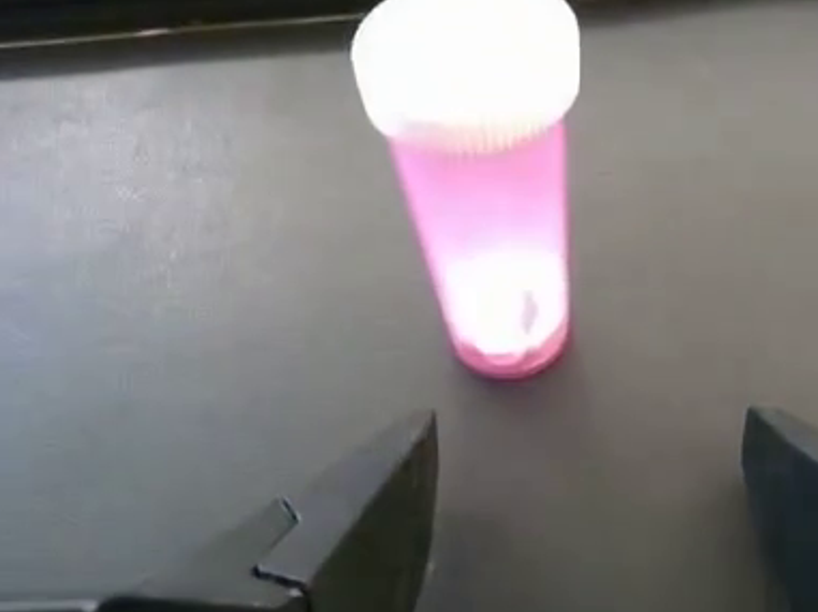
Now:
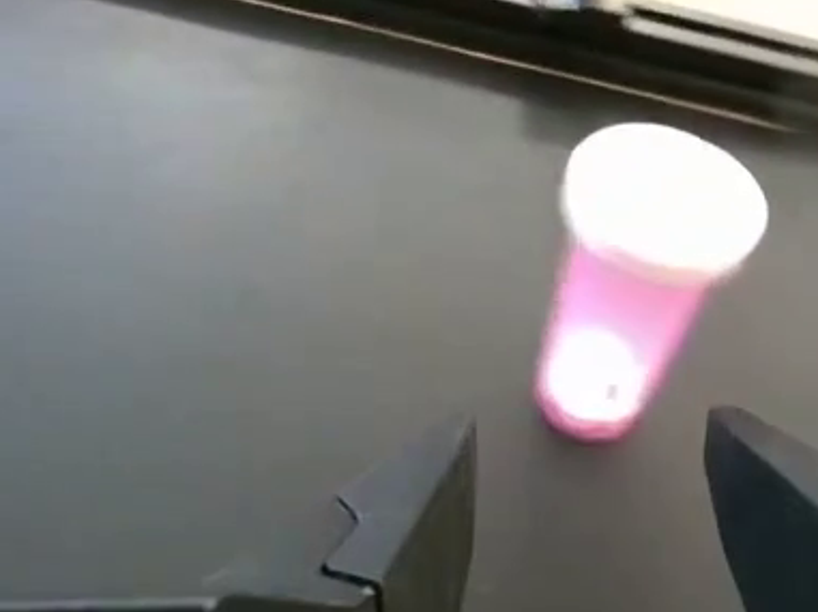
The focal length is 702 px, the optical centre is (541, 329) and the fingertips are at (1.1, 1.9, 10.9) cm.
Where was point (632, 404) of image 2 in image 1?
[559, 313]
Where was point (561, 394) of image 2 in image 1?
[474, 334]
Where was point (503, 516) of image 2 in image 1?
[449, 485]
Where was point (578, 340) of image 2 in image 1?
[464, 266]
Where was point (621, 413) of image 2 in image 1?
[550, 329]
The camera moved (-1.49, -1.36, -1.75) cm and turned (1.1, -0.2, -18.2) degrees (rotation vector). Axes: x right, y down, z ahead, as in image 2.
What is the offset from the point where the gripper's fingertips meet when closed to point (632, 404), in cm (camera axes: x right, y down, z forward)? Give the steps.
In image 1: (559, 313)
Lens distortion: small
Without the rotation = (559, 313) rotated by (-1.1, 0.2, 18.2) degrees = (563, 333)
Shift in y = 333 - 404 = -71 px
Pixels from centre = 333 - 329 = 4 px
Depth = (focal length × move down - pixels from centre × move ahead) / shift = (702 × (-1.36) - 4 × (-1.75)) / (-71) = (-954.72 - (-7)) / (-71) = -947.72 / (-71) = 13.3 cm
Right of the camera = (x - centre x) × depth / focal length = (632 - 541) × 13.3 / 702 = 1.7 cm
Down from the camera = (y - centre y) × depth / focal length = (404 - 329) × 13.3 / 702 = 1.4 cm
From the fingertips = (right, down, depth) - fingertips = (1.7, 1.4, 13.3) - (1.1, 1.9, 10.9) = (0.6, -0.5, 2.4) cm
Between the fingers? no
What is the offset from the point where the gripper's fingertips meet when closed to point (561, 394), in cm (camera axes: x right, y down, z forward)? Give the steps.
In image 1: (474, 334)
Lens distortion: small
Without the rotation = (474, 334) rotated by (-1.1, 0.2, 18.2) degrees = (476, 326)
Shift in x = 476 - 561 = -85 px
Pixels from centre = 476 - 541 = -65 px
Depth = (focal length × move right - pixels from centre × move ahead) / shift = (702 × (-1.49) - (-65) × (-1.75)) / (-85) = (-1045.98 - 113.75) / (-85) = -1159.73 / (-85) = 13.6 cm
Right of the camera = (x - centre x) × depth / focal length = (561 - 541) × 13.6 / 702 = 0.4 cm
Down from the camera = (y - centre y) × depth / focal length = (394 - 329) × 13.6 / 702 = 1.3 cm
From the fingertips = (right, down, depth) - fingertips = (0.4, 1.3, 13.6) - (1.1, 1.9, 10.9) = (-0.7, -0.6, 2.7) cm
Between the fingers? no
